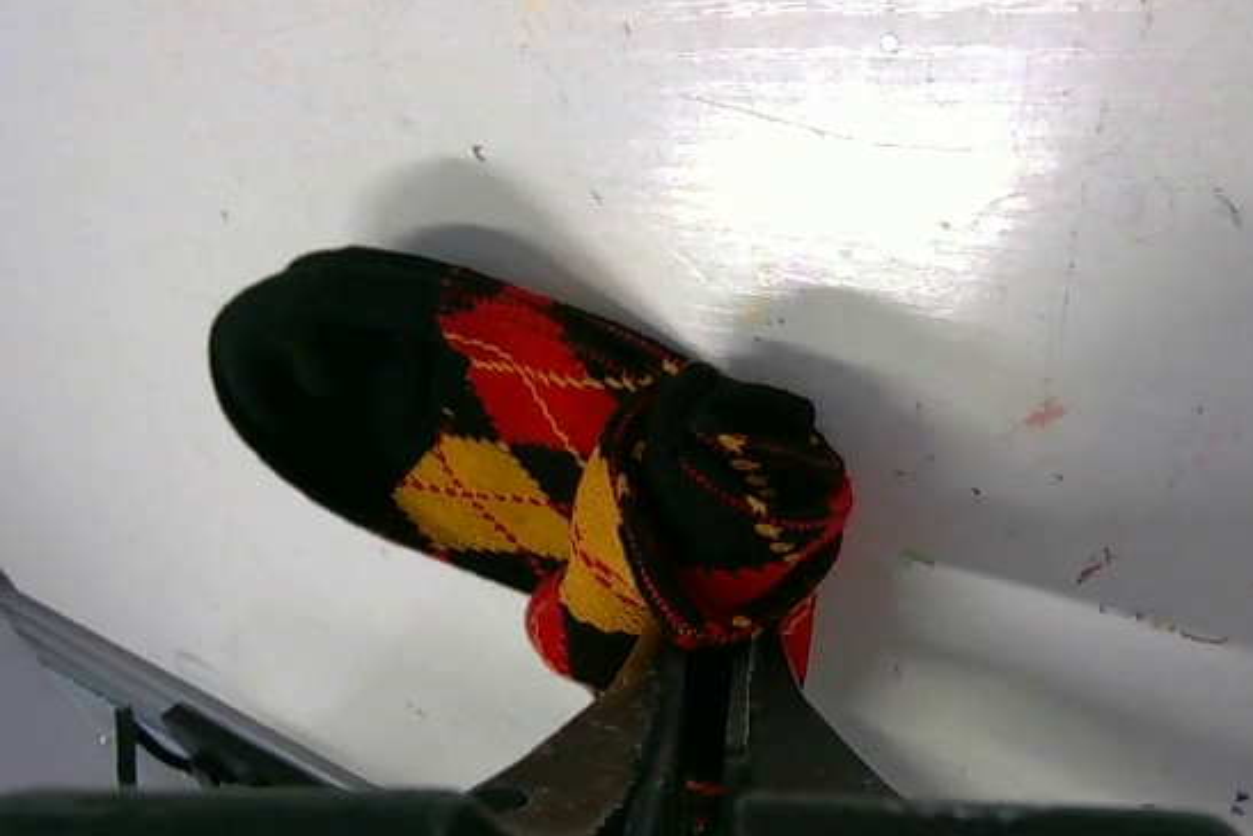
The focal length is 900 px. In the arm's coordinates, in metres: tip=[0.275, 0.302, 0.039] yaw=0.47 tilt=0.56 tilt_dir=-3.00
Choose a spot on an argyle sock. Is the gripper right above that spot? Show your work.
Argyle sock: at (475, 420)
Spot straight below the gripper: (801, 534)
Error right in the image ≈ -0.062 m
Error up in the image ≈ 0.015 m
Image right, in the arm's axes = (cos(yaw), sin(yaw)) = (cos(0.47), sin(0.47)) = (0.892, 0.453)
Image up, in the arm's axes = (-sin(yaw), cos(yaw)) = (-0.453, 0.892)
Move = error right * image right + error up * image up = -0.062 * (0.892, 0.453) + 0.015 * (-0.453, 0.892) = (-0.062, -0.015) m
Target = tip + move = (0.275, 0.302) + (-0.062, -0.015) = (0.213, 0.287) m
Distance to move = sqrt((-0.062)^2 + (-0.015)^2) = 0.064 m
Lined up (within 0.02 m)? 0.064 >= 0.02, so no
